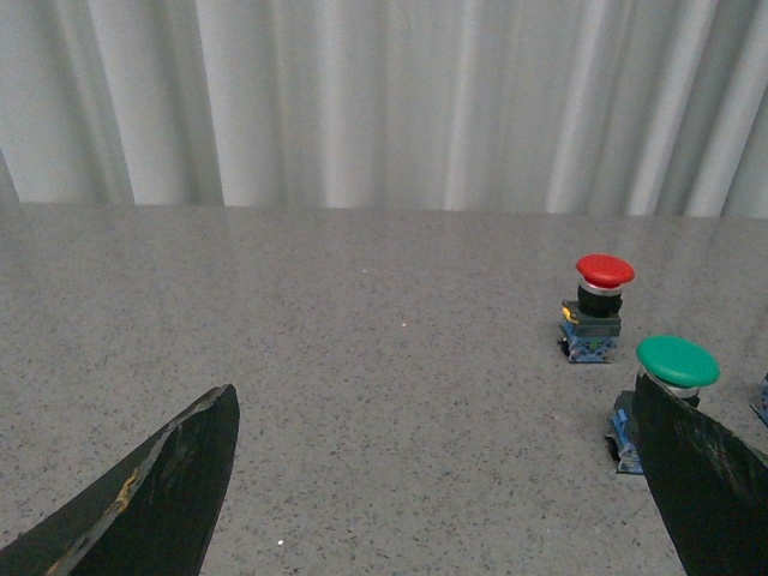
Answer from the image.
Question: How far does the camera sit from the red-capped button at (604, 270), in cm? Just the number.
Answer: 33.0

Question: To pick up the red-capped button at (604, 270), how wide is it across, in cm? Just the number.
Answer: 3.7

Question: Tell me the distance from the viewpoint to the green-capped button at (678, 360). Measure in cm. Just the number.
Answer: 24.5

